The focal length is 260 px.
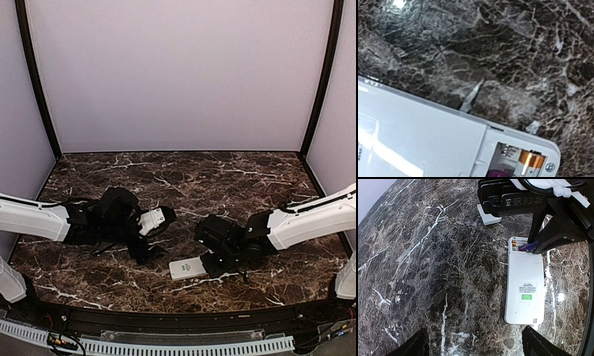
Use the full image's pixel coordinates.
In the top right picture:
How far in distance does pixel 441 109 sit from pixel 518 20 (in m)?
0.053

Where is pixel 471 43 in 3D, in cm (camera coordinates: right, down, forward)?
(-0.2, -2.0, 11.6)

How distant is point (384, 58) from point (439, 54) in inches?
1.06

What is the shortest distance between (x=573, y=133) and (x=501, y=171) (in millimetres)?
39

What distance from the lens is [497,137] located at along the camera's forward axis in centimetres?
10.1

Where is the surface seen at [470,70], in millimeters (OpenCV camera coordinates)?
(-3, -8, 117)

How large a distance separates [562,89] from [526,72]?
0.018 meters

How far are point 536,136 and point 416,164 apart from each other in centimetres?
5.4

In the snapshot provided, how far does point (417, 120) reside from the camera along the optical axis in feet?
0.332

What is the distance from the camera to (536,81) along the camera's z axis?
11.5cm

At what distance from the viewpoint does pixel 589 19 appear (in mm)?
113

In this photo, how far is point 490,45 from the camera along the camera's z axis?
0.380ft

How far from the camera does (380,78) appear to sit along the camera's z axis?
119mm

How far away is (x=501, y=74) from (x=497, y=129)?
24 millimetres

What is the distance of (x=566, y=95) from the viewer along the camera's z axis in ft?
0.375

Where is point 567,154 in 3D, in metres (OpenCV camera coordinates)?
(0.043, 0.031, 0.115)

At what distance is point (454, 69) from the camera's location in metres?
0.117

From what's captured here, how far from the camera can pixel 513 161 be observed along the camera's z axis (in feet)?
0.344
